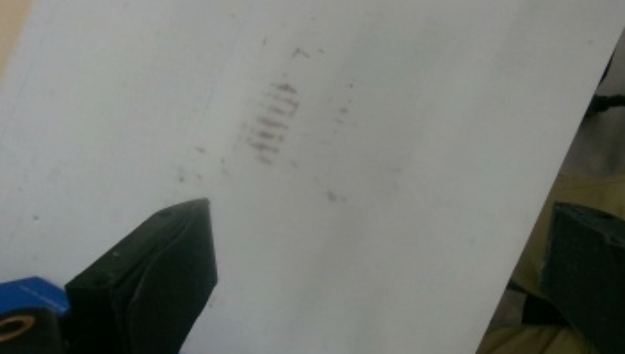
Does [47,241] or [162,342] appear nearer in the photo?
[162,342]

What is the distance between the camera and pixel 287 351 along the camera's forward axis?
33.1 cm

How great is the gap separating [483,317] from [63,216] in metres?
0.389

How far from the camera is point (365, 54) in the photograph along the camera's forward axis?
0.338m

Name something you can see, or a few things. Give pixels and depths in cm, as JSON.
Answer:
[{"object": "smudges", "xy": [273, 118], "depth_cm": 34.8}]

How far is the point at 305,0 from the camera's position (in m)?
0.351

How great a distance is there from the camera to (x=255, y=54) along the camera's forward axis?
0.355 meters

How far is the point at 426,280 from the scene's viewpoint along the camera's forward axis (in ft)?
1.039

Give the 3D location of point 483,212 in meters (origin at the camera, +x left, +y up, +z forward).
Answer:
(-0.143, -0.030, 0.313)

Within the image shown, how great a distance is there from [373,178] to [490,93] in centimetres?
12.2

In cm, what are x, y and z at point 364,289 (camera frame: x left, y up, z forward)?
(-4.4, -9.6, 32.4)

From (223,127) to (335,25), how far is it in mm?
134

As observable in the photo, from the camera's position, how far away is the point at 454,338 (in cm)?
31.0

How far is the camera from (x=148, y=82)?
0.370 metres

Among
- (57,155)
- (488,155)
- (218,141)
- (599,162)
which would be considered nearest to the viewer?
(488,155)

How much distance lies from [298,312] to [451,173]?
0.177m

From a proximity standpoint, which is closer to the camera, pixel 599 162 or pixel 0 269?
pixel 0 269

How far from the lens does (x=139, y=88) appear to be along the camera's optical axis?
0.371m
